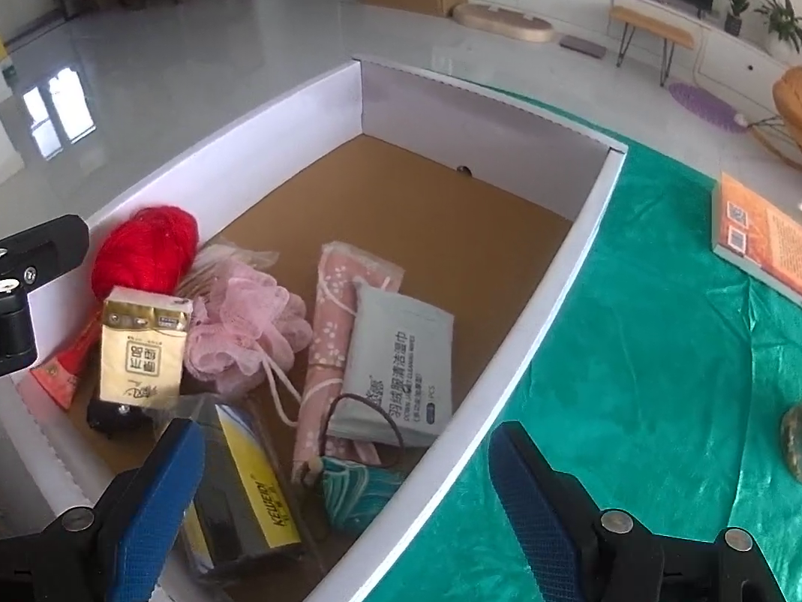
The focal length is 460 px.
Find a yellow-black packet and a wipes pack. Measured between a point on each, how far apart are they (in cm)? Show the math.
Yellow-black packet: pixel (241, 498), depth ≈ 22.3 cm
Wipes pack: pixel (399, 366), depth ≈ 29.3 cm
Gap in the image plane ≈ 10.9 cm
Depth gap = 29.3 − 22.3 = 7.0 cm
Total distance = √(gap in the image plane² + depth gap²) = √(10.9² + 7.0²) = 13.0 cm
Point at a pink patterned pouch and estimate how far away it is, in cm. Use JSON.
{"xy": [343, 310], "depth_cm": 31.5}
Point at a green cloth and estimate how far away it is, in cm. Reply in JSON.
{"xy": [648, 407], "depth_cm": 28.5}
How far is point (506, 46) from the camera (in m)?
2.010
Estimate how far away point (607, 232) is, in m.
0.400
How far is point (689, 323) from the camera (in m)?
0.326
